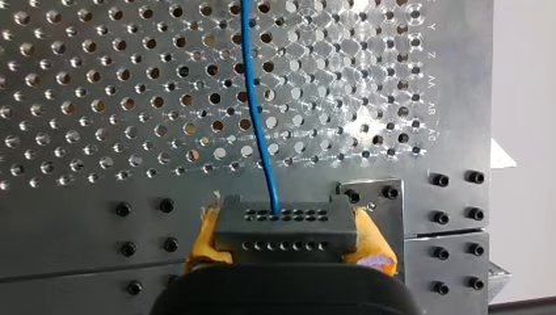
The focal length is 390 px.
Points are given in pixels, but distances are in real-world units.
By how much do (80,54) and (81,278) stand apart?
6.34 inches

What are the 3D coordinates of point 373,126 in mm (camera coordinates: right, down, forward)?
(71, -32, 299)

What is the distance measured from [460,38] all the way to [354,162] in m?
0.120

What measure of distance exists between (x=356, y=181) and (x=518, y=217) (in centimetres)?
18.4

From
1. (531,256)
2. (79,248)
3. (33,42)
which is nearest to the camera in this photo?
(33,42)

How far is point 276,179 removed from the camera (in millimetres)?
298

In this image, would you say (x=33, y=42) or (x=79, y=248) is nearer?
(x=33, y=42)

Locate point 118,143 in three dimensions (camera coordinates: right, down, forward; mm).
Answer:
(-114, -18, 281)

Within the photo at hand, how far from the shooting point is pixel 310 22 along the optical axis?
0.282 meters

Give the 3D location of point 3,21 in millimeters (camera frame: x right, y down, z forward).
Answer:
(-183, -97, 260)

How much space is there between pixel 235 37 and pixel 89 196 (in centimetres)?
15.4

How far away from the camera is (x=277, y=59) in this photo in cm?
28.3

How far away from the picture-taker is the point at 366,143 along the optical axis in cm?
30.1

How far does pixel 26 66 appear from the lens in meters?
0.266

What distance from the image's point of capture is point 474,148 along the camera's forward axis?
311 millimetres

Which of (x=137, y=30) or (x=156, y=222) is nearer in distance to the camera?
(x=137, y=30)

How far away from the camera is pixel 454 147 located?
309mm

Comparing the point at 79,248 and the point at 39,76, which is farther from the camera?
the point at 79,248

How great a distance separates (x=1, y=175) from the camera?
276 millimetres

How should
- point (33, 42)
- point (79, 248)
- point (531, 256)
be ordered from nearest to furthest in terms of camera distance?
1. point (33, 42)
2. point (79, 248)
3. point (531, 256)

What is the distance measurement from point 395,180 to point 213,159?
0.139m

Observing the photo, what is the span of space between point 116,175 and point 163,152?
0.037 meters

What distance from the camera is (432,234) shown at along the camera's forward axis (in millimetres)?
321
